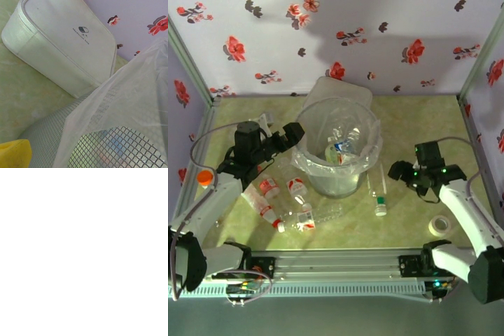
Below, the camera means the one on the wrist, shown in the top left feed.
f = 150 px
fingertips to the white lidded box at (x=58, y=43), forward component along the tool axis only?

23.7 cm

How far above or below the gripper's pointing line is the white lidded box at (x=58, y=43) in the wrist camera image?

0.6 cm up

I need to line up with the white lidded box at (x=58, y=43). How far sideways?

9.7 cm to the left

